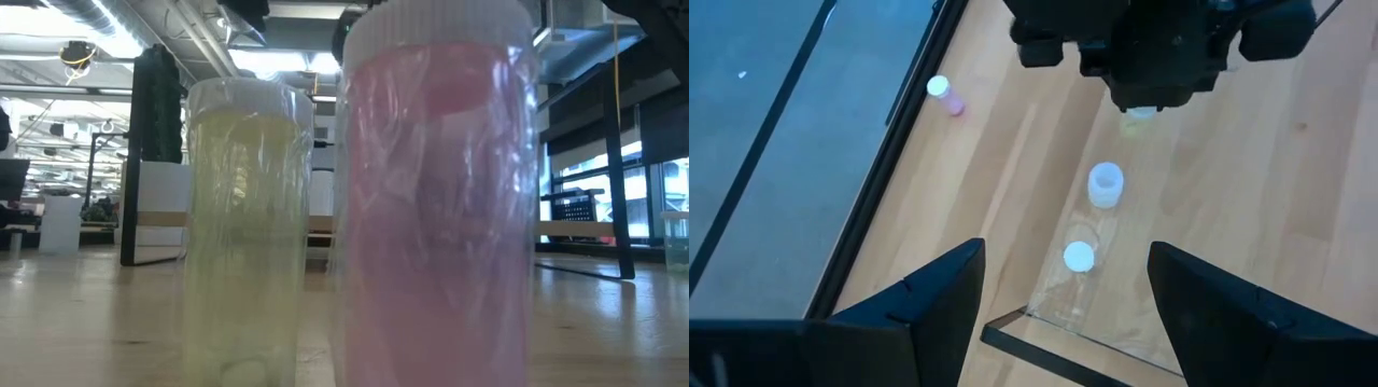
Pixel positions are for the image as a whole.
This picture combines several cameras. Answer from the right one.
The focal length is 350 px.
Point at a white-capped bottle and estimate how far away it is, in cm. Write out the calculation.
Position in the image: (1078, 258)
Edge pixels: (1062, 256), (1094, 256)
Apparent size = 1094 - 1062 = 32 px
Real size ≈ 2.7 cm
Distance = focal length · real size / apparent size = 350 · 2.7 / 32 = 29.5 cm
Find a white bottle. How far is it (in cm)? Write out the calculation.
Position in the image: (1105, 183)
Edge pixels: (1087, 184), (1123, 184)
Apparent size = 1123 - 1087 = 36 px
Real size ≈ 3.2 cm
Distance = focal length · real size / apparent size = 350 · 3.2 / 36 = 31.1 cm
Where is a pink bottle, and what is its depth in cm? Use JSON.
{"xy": [945, 96], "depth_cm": 43.1}
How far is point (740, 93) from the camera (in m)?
1.612
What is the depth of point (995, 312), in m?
0.410
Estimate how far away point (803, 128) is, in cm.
152.0
